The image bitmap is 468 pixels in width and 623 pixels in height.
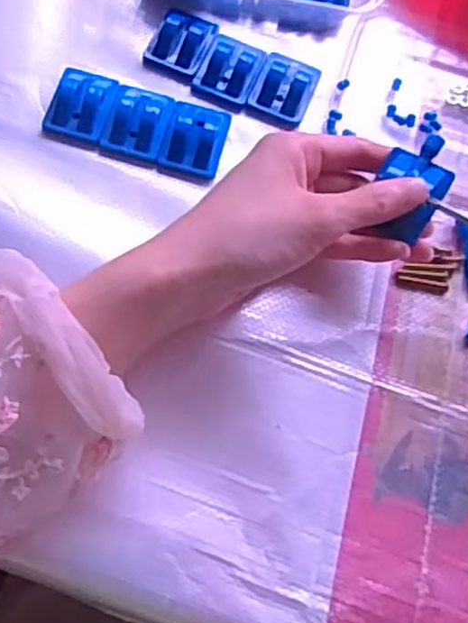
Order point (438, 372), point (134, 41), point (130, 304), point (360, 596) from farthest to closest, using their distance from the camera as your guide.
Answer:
point (134, 41), point (438, 372), point (360, 596), point (130, 304)

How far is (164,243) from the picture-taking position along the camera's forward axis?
0.305 m

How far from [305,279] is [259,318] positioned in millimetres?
36

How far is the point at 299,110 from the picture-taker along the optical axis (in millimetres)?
409

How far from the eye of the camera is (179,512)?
0.333 m

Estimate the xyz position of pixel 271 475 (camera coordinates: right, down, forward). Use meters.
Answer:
(0.017, 0.076, 0.347)

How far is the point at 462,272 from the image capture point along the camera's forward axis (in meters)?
0.393

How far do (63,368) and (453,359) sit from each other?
0.679ft

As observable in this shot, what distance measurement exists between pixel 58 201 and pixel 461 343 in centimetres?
22.5

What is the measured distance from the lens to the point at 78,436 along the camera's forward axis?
28.6 centimetres

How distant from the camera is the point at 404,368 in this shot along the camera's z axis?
1.225ft

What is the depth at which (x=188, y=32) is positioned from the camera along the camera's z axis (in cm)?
40.9

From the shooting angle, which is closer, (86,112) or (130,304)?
(130,304)

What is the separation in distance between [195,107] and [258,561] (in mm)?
240

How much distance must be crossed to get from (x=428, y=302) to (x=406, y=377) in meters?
0.044

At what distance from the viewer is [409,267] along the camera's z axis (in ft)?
1.286

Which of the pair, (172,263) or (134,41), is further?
(134,41)

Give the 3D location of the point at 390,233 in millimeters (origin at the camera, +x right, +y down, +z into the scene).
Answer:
(76, -39, 351)

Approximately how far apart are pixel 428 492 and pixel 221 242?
15.7cm

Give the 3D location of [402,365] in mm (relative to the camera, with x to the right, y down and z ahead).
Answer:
(85, 26, 374)

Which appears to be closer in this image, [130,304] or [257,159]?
[130,304]

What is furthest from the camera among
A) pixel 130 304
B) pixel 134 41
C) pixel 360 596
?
pixel 134 41

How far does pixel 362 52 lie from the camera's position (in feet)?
1.416
